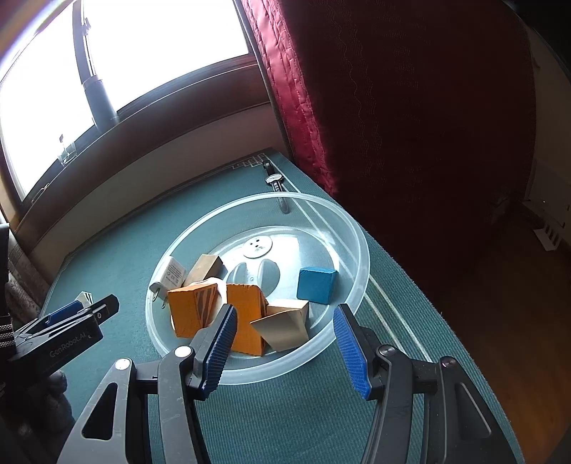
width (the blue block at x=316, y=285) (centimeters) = 3.2
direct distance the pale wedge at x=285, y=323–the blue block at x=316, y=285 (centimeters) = 5.1
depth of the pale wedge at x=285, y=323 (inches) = 6.0
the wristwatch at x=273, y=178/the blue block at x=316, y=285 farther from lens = wristwatch
